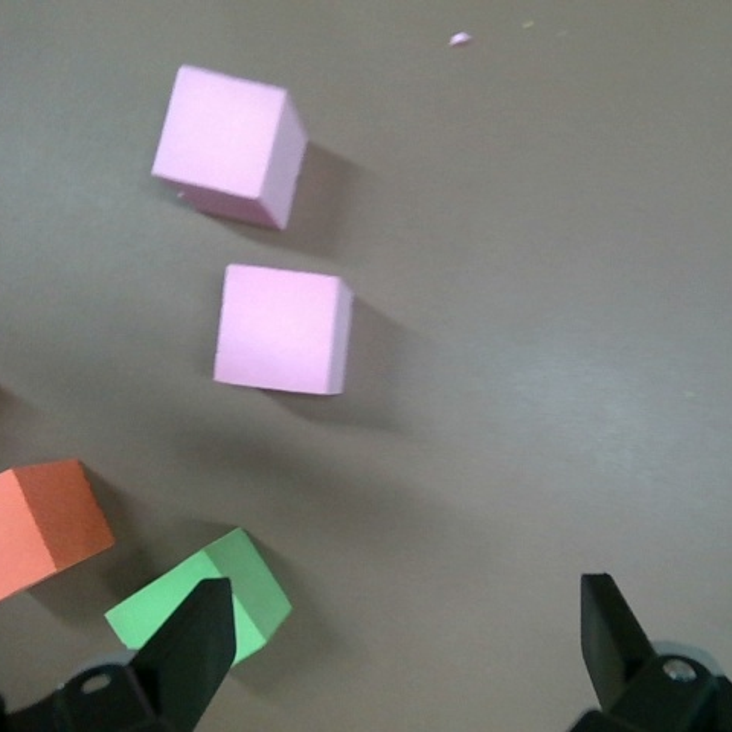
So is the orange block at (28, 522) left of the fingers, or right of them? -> left
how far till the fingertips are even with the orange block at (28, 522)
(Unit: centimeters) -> around 13.8 centimeters
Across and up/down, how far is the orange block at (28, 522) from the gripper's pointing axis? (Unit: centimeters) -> left 20.5 centimeters and down 3.6 centimeters
